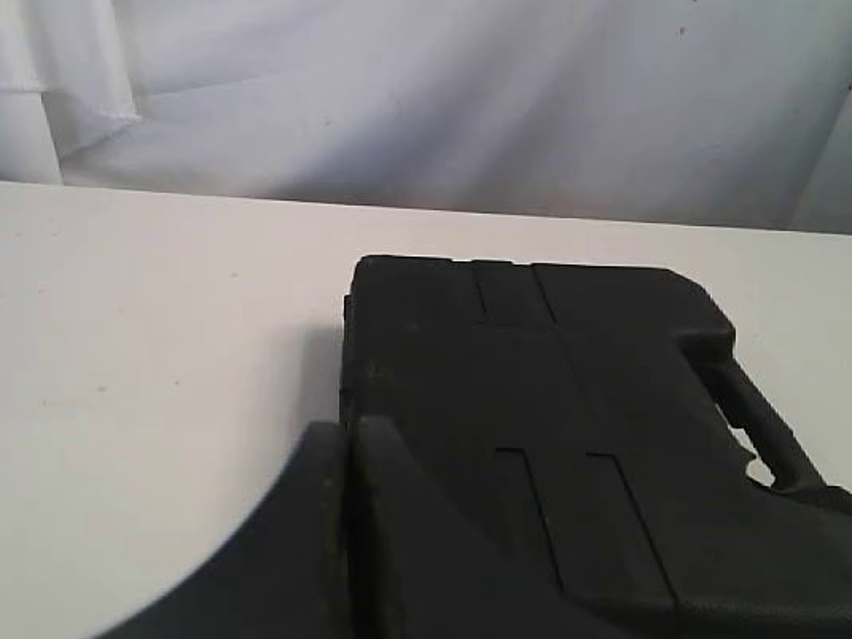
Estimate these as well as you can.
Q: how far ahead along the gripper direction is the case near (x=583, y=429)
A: 20.4 centimetres
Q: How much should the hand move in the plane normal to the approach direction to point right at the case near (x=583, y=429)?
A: 10.5 centimetres to the right, 10.4 centimetres down
